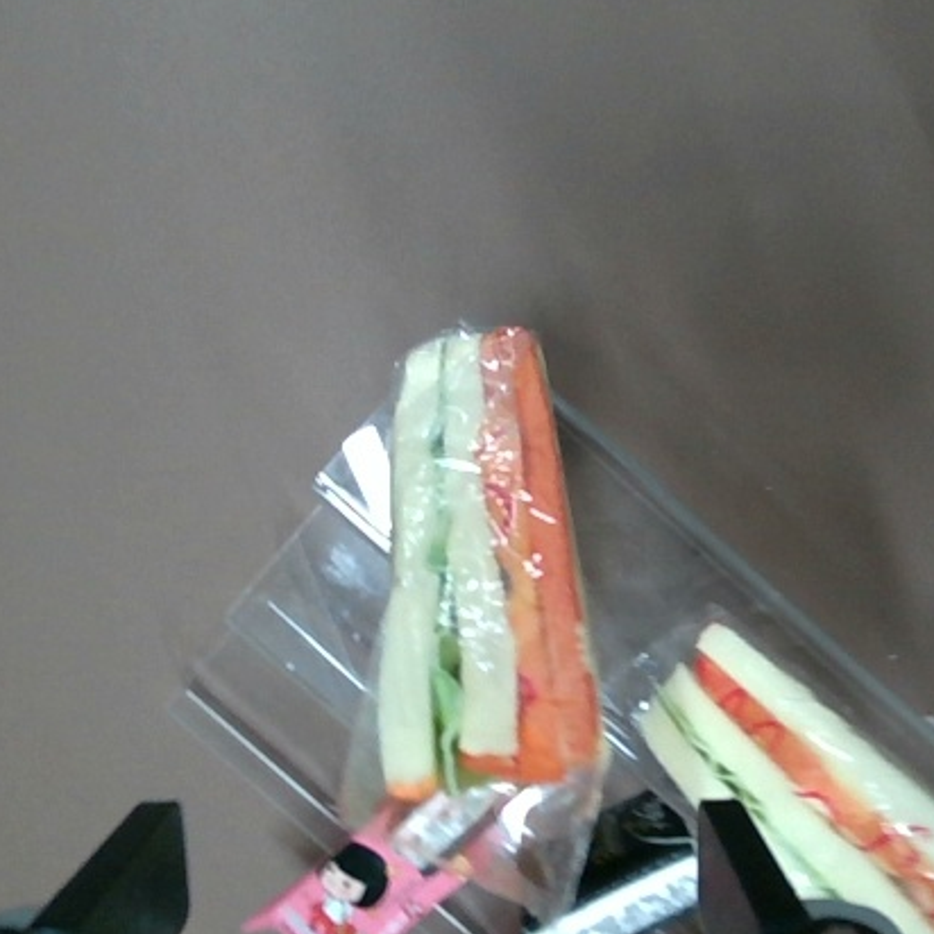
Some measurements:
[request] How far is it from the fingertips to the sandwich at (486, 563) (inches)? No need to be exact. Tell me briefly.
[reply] The gap from the gripper tips to the sandwich at (486, 563) is around 3 in.
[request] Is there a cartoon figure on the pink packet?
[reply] Yes, the pink packet shows a cartoon figure with black hair.
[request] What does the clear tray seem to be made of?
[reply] Transparent plastic
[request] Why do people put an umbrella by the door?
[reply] So that it's easy to grab on the way out if it's raining.
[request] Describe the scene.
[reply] Two wrapped sandwiches with green and orange-red layers are at a clear plastic tray on a plain brownish-grey surface. A pink packet with a cartoon figure and a dark item lie near the bottom. Dark gripper tips show at the lower left and lower right.
